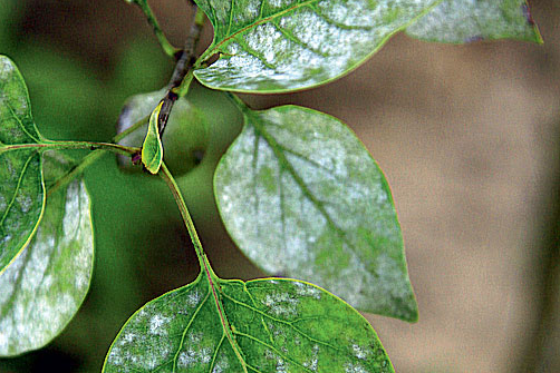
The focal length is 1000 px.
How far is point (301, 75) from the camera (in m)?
0.18
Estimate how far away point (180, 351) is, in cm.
19.3
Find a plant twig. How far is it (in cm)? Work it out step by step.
Position in the image: (182, 68)
Opposite edges: (160, 136), (202, 12)
Span in the image = sqrt((202 - 160)^2 + (136 - 12)^2) = 131 px
True span ≈ 2.9 cm
Distance from the camera = focal length * true span / span in the image = 1000 * 2.9 / 131 = 22.1 cm
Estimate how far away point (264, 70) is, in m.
0.18
